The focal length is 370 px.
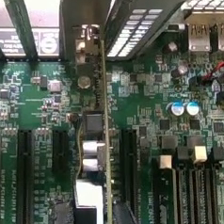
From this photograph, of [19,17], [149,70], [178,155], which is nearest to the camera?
[19,17]

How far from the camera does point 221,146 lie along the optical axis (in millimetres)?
239

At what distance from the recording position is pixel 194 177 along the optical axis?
231mm

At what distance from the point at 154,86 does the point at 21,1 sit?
0.408 ft

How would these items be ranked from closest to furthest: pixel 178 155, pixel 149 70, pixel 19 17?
1. pixel 19 17
2. pixel 178 155
3. pixel 149 70

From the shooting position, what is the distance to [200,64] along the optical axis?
0.787 feet

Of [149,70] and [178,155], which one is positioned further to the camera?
[149,70]

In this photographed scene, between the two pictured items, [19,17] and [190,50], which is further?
[190,50]

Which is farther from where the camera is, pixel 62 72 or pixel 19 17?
pixel 62 72

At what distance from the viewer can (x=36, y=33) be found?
8.45 inches

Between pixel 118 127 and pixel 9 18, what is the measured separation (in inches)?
4.18

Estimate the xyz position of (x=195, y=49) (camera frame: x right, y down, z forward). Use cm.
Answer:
(4.9, -3.8, 22.7)

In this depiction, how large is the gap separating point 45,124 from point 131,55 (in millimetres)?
66

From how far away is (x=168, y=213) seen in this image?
230 mm

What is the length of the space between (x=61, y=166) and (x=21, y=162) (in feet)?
0.078

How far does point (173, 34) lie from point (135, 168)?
84 millimetres

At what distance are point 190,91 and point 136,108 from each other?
3.6cm

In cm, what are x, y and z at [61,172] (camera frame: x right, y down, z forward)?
(-3.0, 3.6, 22.4)

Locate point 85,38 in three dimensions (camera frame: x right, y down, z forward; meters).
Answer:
(-0.013, -0.036, 0.179)

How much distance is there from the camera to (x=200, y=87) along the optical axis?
9.48 inches

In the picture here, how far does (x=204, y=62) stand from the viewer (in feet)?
0.788

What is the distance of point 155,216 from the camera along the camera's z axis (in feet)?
0.753

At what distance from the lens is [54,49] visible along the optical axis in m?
0.221
